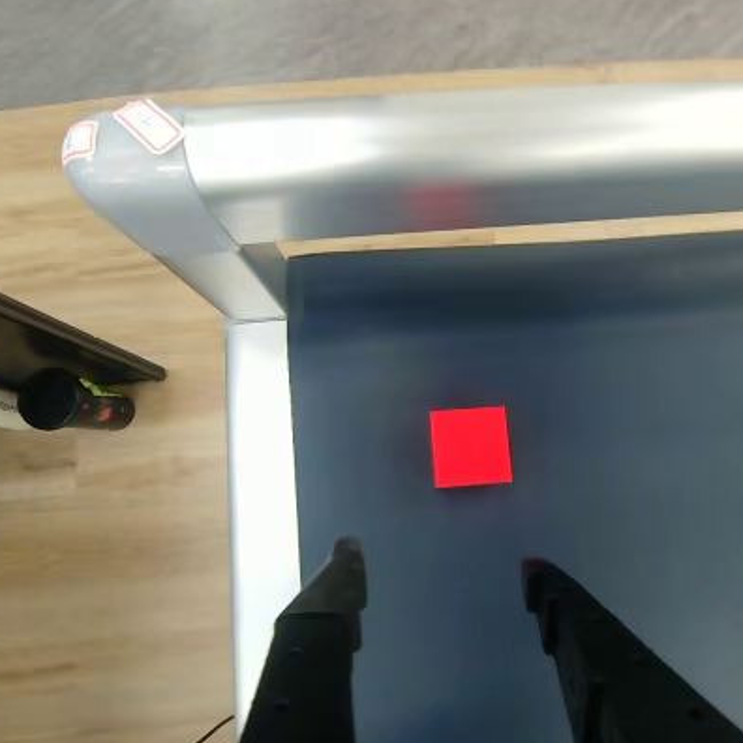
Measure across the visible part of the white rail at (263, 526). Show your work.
Actual size ≈ 3.0 cm
Opposite edges: (231, 527), (297, 525)
Size in pixels = √((297 - 231)² + (527 - 525)²) = 66 px
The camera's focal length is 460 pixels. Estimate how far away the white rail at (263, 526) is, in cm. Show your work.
Distance = focal length · actual size / size in pixels = 460 · 3.0 / 66 = 20.9 cm
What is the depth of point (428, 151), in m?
0.13
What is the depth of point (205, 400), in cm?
94.6
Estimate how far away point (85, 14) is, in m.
1.11
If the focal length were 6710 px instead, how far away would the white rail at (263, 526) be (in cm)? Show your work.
Distance = focal length · actual size / size in pixels = 6710 · 3.0 / 66 = 305.0 cm
